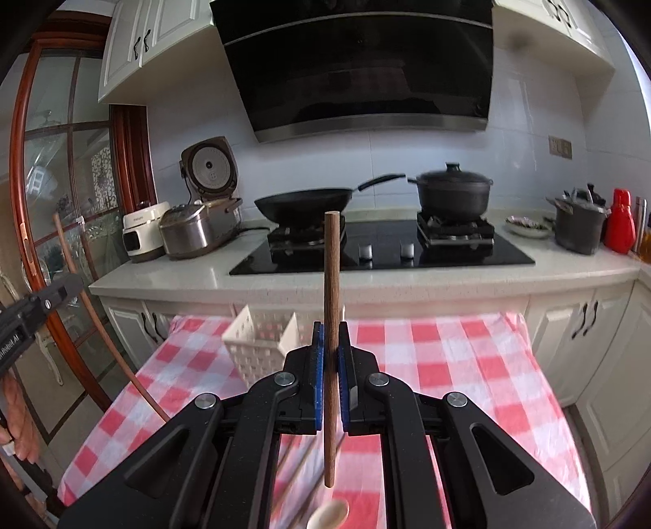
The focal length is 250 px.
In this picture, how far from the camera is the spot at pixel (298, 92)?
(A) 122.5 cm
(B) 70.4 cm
B
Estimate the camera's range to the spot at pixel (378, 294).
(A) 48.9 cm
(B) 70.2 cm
A
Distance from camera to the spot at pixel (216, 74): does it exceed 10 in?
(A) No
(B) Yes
B
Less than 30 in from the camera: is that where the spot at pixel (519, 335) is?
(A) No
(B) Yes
B
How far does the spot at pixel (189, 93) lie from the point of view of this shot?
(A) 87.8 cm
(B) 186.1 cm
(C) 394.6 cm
A
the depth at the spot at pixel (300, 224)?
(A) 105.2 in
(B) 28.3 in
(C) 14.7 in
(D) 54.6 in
B
